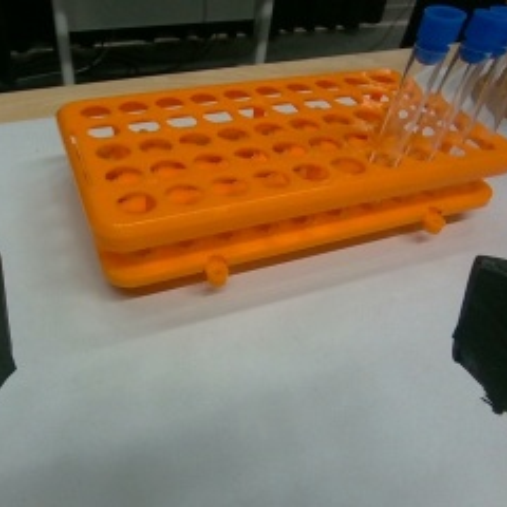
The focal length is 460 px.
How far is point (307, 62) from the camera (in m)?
0.514
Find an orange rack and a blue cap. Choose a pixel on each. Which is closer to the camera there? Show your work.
Orange rack: pixel (227, 176), depth ~ 22.5 cm
Blue cap: pixel (438, 32), depth ~ 18.9 cm
Comparison: 18.9 < 22.5
Closer to the camera: blue cap
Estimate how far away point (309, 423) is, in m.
0.186
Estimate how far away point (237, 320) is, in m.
0.223
